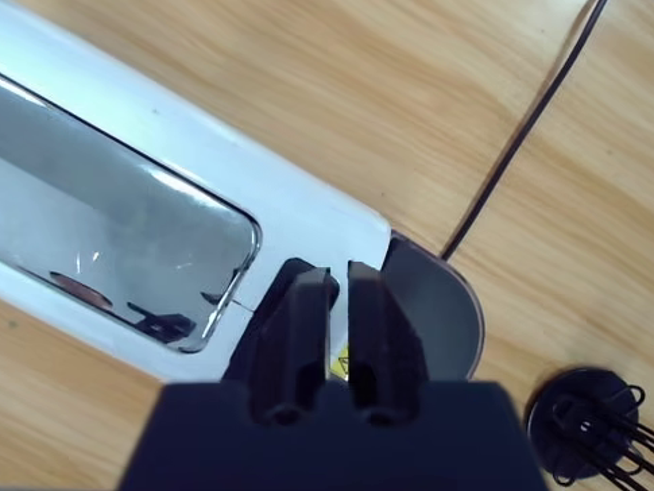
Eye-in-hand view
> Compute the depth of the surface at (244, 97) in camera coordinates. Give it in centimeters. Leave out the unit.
34.3
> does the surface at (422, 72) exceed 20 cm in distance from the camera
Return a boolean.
True
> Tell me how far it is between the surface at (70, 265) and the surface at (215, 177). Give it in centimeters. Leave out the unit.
5.2
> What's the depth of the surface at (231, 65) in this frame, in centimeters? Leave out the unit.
34.3
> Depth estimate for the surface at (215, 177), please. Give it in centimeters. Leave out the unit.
13.2
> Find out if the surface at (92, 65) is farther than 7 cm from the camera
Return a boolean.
True
